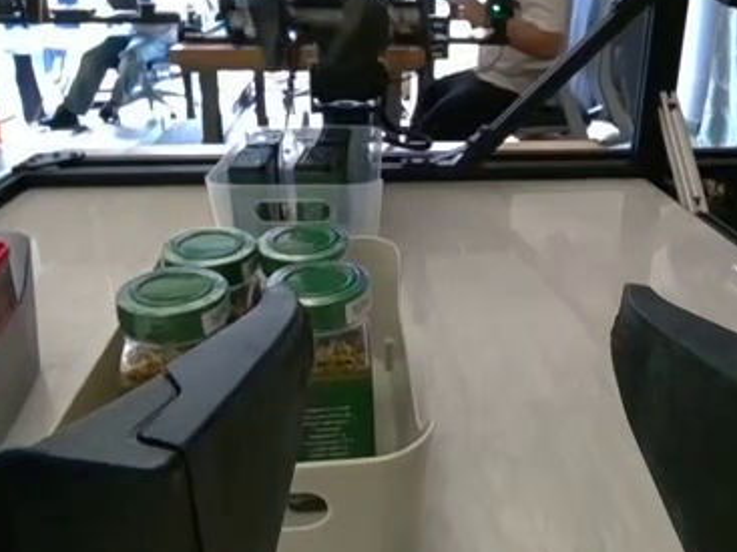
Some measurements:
[request] Which way, and how far, should the hand shift sideways to be centered on the green label near (342, 404) (m)?
[reply] 0.036 left
[request] Along the hand's up/down axis, how far is the green label near (342, 404) from the gripper's pointing line (m)?
[reply] 0.122 down
[request] How far from the camera would you say the green label near (342, 404) is (m)? Digits only.
[reply] 0.288
